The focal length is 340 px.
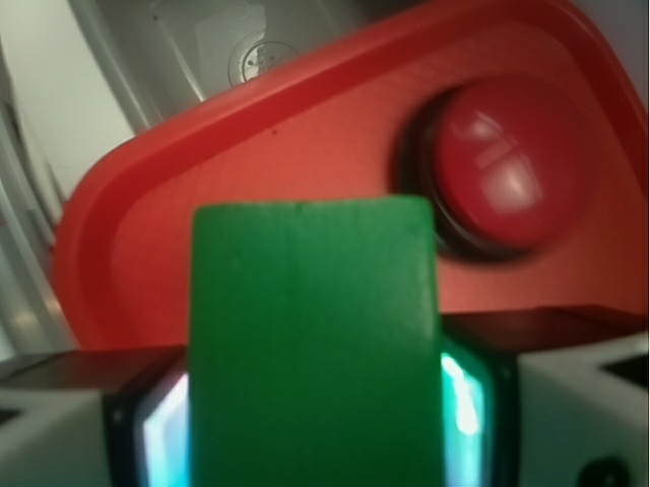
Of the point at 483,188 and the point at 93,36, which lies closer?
the point at 483,188

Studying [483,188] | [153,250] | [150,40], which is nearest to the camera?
[483,188]

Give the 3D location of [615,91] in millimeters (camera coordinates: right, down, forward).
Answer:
(166, -85, 160)

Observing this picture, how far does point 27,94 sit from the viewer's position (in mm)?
149

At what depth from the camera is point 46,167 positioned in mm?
148

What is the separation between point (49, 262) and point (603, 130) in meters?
0.282

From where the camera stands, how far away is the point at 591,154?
125 millimetres

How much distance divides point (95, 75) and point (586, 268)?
26.1 cm

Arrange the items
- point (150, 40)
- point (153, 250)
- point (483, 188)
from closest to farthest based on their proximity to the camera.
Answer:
point (483, 188), point (153, 250), point (150, 40)

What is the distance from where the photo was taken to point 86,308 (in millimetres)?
130

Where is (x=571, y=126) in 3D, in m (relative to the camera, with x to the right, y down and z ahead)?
(0.104, -0.048, 0.124)

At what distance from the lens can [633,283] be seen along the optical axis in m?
0.162

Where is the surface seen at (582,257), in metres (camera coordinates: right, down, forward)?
(0.138, 0.005, 0.160)

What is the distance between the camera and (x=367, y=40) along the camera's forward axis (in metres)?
0.144

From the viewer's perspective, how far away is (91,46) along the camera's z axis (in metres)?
0.153

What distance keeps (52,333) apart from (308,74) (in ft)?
0.507

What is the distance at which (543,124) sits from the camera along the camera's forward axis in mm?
123

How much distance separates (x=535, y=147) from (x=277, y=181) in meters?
0.105

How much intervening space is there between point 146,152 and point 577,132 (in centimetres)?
17.3

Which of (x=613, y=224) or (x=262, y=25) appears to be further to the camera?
(x=262, y=25)

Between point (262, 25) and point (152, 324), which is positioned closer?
point (152, 324)

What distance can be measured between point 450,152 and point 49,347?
0.181m

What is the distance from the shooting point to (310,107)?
153 millimetres
